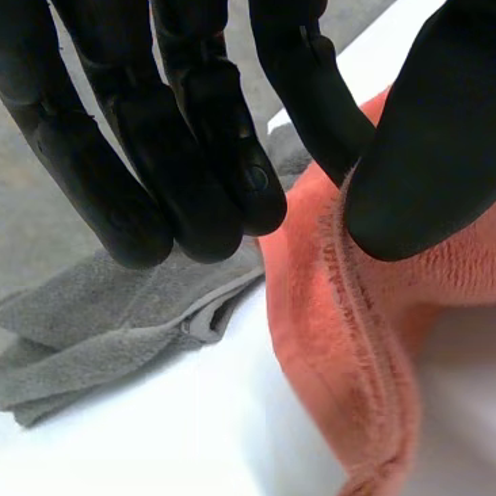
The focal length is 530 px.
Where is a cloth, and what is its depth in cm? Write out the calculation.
Pixel: (95, 324)
Edges: (92, 256), (142, 367)
Size in the image = sqrt((142 - 92)^2 + (367 - 256)^2) = 122 px
Real size ≈ 9.2 cm
Distance = focal length * real size / size in the image = 530 * 9.2 / 122 = 40.0 cm
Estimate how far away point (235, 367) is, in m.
0.321
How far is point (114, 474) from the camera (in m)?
0.326
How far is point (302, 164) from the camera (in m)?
0.406
